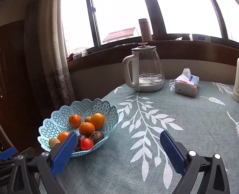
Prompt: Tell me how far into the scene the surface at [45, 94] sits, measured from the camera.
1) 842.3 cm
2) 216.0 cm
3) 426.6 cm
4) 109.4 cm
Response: 4) 109.4 cm

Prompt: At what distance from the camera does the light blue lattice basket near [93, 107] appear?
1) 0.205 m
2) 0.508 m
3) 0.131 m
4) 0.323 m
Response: 4) 0.323 m

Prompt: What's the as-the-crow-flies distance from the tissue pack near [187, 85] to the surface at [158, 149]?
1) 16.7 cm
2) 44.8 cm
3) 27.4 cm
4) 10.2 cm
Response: 3) 27.4 cm

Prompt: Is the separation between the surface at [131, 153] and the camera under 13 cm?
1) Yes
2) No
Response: 2) No

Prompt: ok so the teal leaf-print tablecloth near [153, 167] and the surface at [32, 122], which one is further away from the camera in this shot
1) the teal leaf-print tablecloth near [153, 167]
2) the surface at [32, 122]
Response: 2) the surface at [32, 122]

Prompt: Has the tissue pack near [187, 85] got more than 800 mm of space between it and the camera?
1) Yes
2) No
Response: 2) No

